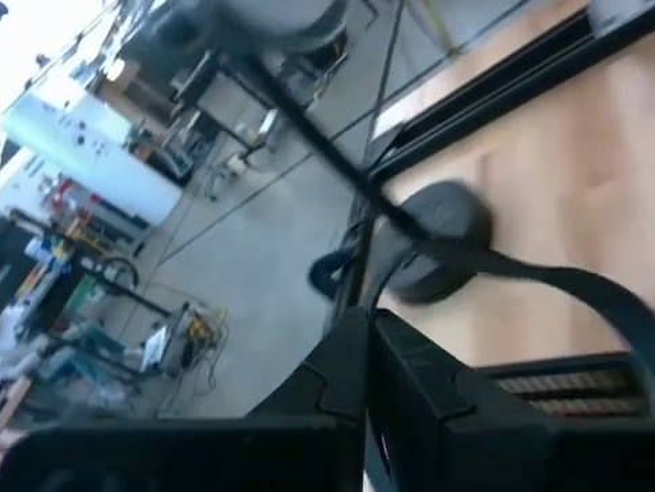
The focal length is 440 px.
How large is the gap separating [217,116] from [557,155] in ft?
15.068

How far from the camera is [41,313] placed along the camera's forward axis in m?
2.598

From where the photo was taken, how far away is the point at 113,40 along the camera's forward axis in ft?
14.911

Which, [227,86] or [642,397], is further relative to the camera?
[227,86]

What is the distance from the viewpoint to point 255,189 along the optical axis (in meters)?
3.945

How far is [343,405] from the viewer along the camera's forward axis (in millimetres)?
61

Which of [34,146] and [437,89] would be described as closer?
[437,89]

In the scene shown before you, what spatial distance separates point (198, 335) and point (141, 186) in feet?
8.413

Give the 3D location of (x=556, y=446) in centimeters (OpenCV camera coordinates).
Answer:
(1.8, 1.6, 3.5)

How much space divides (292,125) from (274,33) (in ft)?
0.414

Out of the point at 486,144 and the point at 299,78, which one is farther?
the point at 299,78

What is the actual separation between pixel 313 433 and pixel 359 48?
4312 mm

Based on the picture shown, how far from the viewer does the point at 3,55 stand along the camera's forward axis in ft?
13.570

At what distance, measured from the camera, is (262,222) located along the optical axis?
3.365 meters

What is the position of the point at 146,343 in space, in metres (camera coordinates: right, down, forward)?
(-1.290, 0.696, 3.139)

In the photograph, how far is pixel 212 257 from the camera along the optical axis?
3.801 metres

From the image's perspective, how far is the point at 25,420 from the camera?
2459 millimetres
